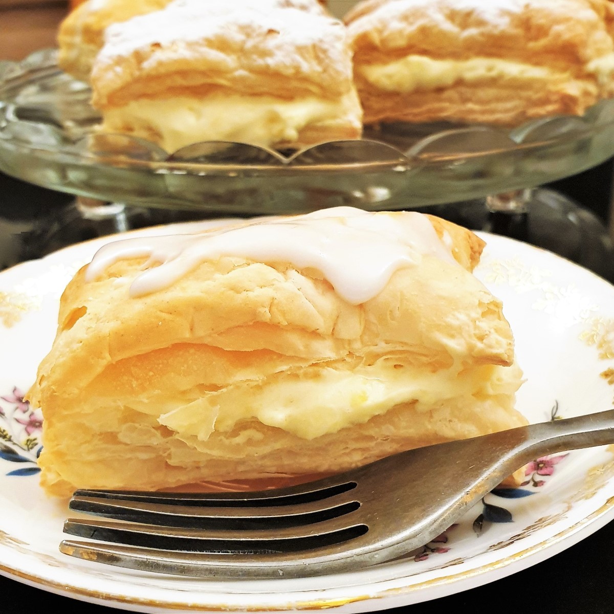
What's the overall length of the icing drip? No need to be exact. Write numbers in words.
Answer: Six centimetres
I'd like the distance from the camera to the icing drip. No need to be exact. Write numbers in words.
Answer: Nineteen centimetres
